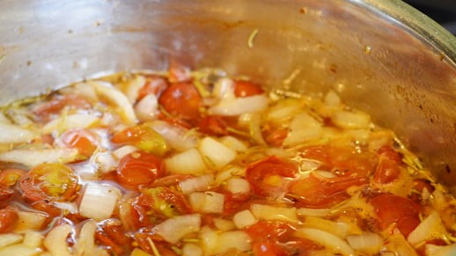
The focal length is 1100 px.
**Question:** how long the red tomato at pixel x=322, y=190 in real life
(a) 0.02 m
(b) 0.03 m
**Answer:** b

**Question:** depth from camera for the red tomato at pixel x=322, y=190
(a) 0.45 m
(b) 0.30 m
**Answer:** a

**Question:** Need depth of the chopped onion at pixel x=37, y=156 from the camera.
(a) 0.46 m
(b) 0.21 m
**Answer:** a

